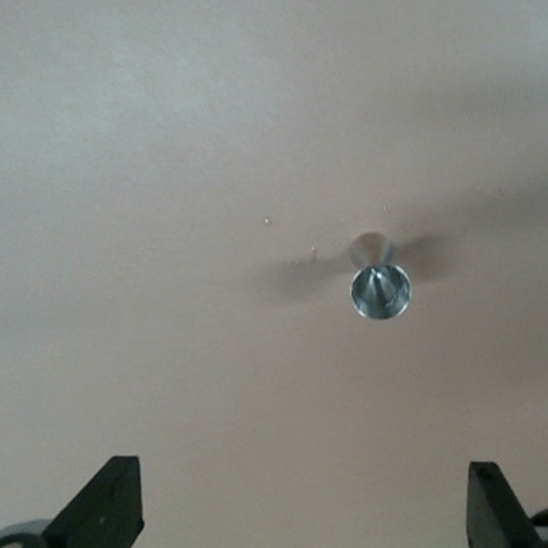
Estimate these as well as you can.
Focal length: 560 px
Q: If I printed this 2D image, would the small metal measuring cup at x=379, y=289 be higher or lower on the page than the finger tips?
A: higher
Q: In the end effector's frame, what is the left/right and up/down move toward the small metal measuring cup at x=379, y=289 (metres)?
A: right by 0.041 metres / up by 0.029 metres
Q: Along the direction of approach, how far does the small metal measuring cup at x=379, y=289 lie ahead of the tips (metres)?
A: about 0.288 metres
